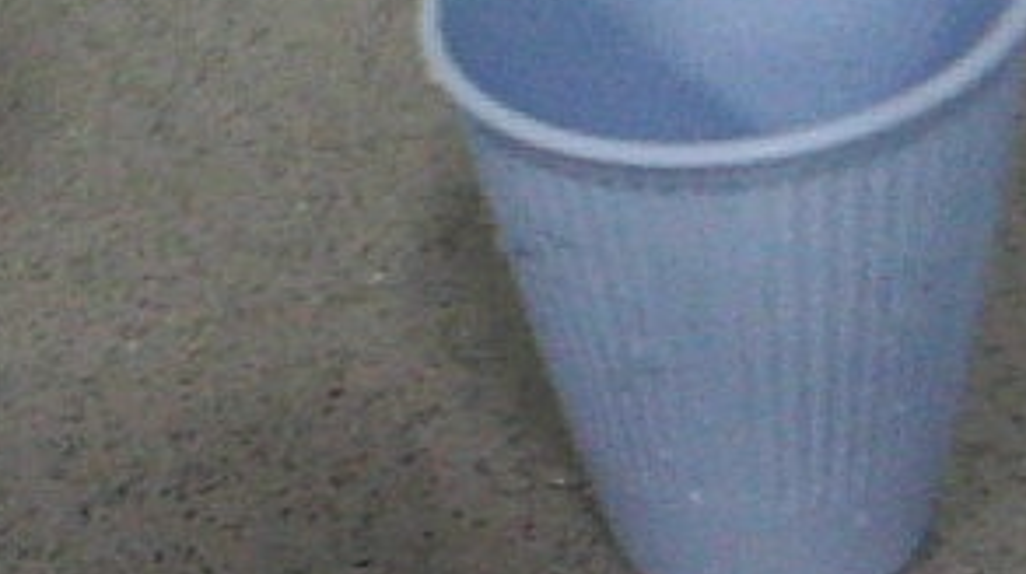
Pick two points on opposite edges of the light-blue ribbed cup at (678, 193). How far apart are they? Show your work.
Physical size ≈ 7.1 cm
Edges: (474, 150), (988, 260)
Size in the image = √((988 - 474)² + (260 - 150)²) = 526 px
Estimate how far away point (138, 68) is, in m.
0.45
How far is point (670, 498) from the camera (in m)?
0.26
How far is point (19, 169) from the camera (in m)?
0.43
